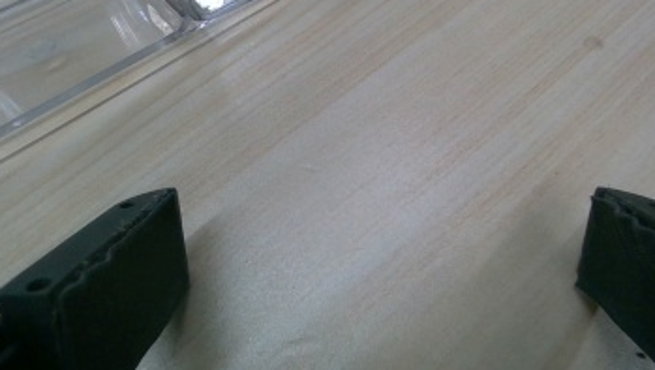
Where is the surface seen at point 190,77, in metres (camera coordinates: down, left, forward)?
(-0.032, 0.041, 0.124)

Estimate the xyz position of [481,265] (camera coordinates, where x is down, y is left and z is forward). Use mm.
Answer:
(19, -37, 96)

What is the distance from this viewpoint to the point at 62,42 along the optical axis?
5.06 inches

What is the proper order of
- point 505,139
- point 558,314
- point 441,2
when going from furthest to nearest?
1. point 441,2
2. point 505,139
3. point 558,314

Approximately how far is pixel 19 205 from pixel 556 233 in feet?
0.443

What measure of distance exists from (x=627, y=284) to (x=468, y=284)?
3.2cm

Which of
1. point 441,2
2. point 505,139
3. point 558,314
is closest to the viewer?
point 558,314

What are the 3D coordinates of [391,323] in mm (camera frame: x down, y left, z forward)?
(31, -14, 91)

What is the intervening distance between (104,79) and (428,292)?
11.0 cm

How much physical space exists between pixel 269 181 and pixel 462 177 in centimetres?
5.1

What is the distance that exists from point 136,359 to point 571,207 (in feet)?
0.336

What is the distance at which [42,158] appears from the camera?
11.2 cm

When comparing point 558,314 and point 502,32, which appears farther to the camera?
point 502,32

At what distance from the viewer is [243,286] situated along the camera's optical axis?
0.314 ft

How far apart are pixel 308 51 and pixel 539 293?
0.306 feet

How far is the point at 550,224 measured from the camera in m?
0.100

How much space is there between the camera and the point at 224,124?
116 mm

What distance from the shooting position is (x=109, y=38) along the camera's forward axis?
0.423 ft

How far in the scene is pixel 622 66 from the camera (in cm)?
12.1

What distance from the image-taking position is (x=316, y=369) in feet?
0.287

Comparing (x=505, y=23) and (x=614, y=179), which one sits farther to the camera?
(x=505, y=23)

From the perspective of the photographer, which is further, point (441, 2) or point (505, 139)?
point (441, 2)

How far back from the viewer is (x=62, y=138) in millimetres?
115
